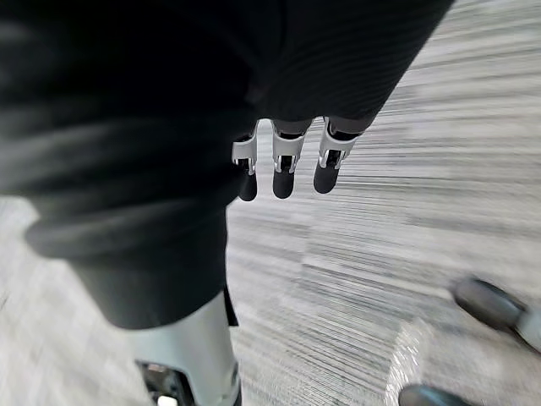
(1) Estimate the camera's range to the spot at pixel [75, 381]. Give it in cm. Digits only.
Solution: 108.8
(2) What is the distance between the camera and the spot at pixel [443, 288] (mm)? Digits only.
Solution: 507
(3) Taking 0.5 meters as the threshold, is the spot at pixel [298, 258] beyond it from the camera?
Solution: yes
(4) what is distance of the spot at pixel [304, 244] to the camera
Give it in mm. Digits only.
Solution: 674
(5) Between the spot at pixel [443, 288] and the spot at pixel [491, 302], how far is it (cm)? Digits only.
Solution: 7.5
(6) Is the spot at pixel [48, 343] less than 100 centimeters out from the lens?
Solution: no
